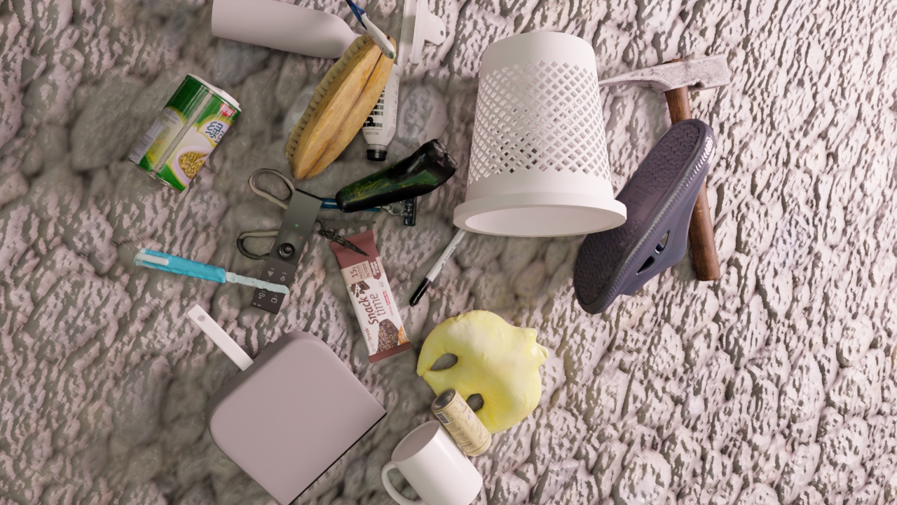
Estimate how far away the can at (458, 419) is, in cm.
78.3
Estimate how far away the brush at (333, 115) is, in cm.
74.0
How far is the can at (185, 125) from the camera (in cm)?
71.7
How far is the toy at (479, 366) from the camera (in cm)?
80.2
